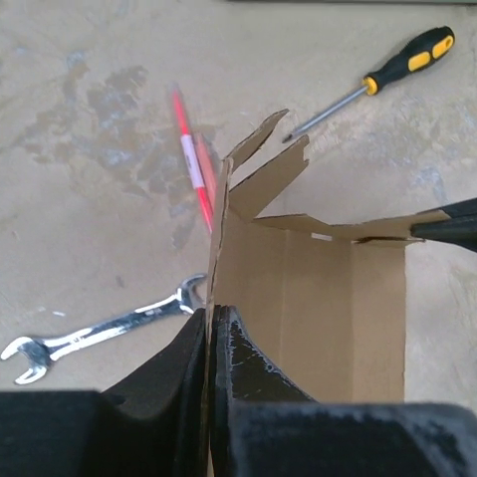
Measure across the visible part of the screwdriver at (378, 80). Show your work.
Real size ≈ 19.2 cm
Endpoints: (287, 142), (452, 31)
Apparent size = √((452 − 287)² + (142 − 31)²) = 199 px
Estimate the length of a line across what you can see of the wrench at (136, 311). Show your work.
Real size ≈ 13.9 cm
Endpoints: (28, 358), (195, 286)
Apparent size = √((195 − 28)² + (358 − 286)²) = 182 px
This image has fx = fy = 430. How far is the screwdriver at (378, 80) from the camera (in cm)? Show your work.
Distance from the camera = focal length × real size ÷ apparent size = 430 × 19.2 ÷ 199 = 41.5 cm
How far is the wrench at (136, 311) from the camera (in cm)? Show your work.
Distance from the camera = focal length × real size ÷ apparent size = 430 × 13.9 ÷ 182 = 32.8 cm
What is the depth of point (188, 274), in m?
0.357
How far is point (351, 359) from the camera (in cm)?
36.3
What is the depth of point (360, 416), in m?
0.034
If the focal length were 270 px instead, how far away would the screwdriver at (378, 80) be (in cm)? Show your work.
Distance from the camera = focal length × real size ÷ apparent size = 270 × 19.2 ÷ 199 = 26.1 cm
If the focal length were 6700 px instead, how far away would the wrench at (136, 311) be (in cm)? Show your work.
Distance from the camera = focal length × real size ÷ apparent size = 6700 × 13.9 ÷ 182 = 511.7 cm
